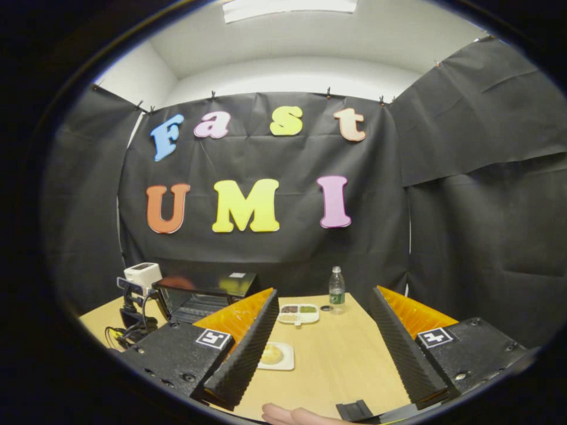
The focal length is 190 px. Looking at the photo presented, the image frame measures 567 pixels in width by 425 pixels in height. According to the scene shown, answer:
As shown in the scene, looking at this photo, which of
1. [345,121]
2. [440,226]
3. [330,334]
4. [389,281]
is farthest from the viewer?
[345,121]

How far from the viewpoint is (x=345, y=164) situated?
966 millimetres

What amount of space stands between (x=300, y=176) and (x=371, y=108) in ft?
2.59

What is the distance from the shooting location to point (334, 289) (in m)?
0.61

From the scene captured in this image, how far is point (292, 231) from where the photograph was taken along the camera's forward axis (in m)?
0.93

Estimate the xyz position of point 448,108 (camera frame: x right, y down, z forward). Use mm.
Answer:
(707, -561, 480)

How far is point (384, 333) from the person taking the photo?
87 mm

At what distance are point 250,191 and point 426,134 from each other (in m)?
0.98

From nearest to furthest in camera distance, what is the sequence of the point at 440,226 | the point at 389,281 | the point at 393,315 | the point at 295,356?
1. the point at 393,315
2. the point at 295,356
3. the point at 440,226
4. the point at 389,281

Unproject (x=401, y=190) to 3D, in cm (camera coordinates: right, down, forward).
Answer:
(66.3, -15.0, 92.0)

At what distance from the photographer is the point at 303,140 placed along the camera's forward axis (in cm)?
101.4

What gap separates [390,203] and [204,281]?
3.211 ft

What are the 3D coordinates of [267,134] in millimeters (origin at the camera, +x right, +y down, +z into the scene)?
(-110, -518, 1029)

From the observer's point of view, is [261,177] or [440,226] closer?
[440,226]

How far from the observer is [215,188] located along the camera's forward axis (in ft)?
3.16

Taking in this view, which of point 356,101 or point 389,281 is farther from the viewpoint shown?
point 356,101

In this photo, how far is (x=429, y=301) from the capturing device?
2.021ft

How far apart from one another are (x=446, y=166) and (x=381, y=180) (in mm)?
399

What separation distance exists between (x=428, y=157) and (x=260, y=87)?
1.29 meters

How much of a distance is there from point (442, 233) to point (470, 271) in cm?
25.3

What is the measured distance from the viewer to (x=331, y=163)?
0.98 meters

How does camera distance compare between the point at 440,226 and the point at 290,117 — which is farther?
the point at 290,117

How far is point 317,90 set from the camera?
3.750ft
